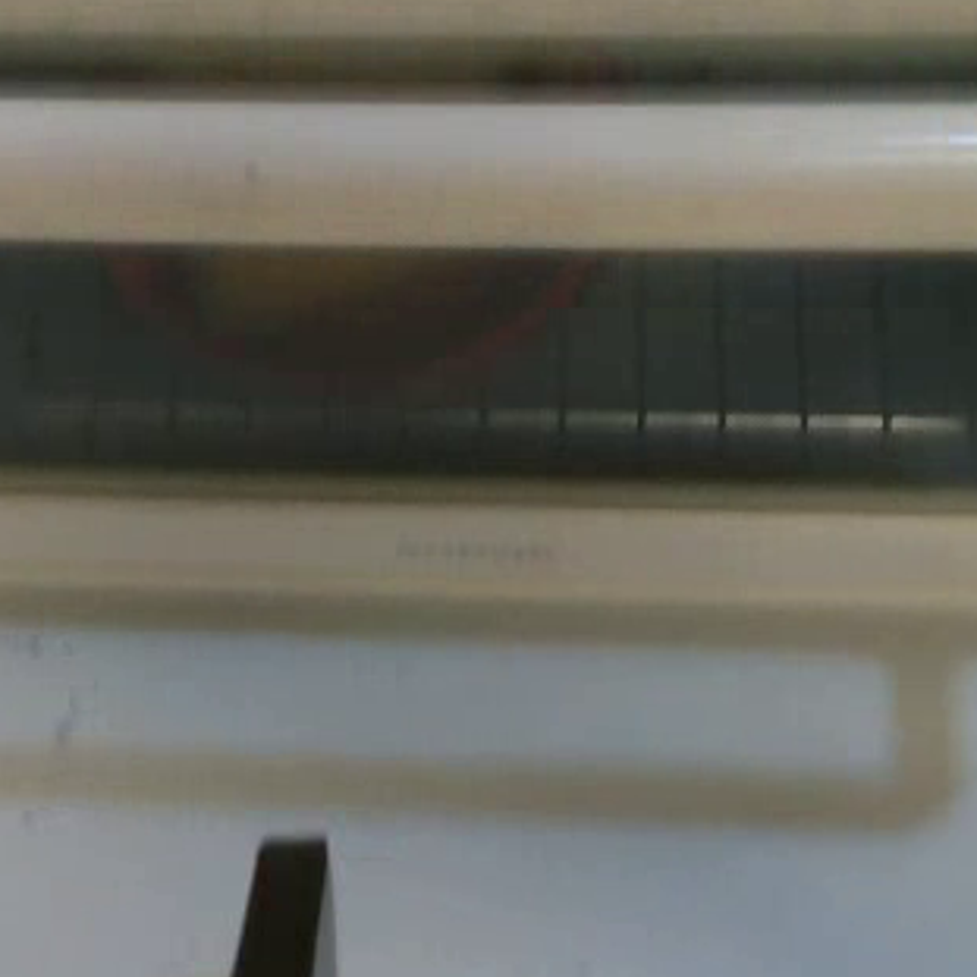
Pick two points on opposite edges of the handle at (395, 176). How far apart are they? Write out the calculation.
Actual size ≈ 2.2 cm
Edge pixels: (395, 243), (396, 102)
Size in pixels = √((396 − 395)² + (243 − 102)²) = 141 px
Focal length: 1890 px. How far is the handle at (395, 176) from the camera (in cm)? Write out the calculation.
Depth = focal length × actual size ÷ size in pixels = 1890 × 2.2 ÷ 141 = 29.5 cm
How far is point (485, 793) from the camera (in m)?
0.55
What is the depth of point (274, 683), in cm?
57.2
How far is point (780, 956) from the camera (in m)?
0.53
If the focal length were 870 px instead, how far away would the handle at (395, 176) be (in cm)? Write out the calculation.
Depth = focal length × actual size ÷ size in pixels = 870 × 2.2 ÷ 141 = 13.6 cm
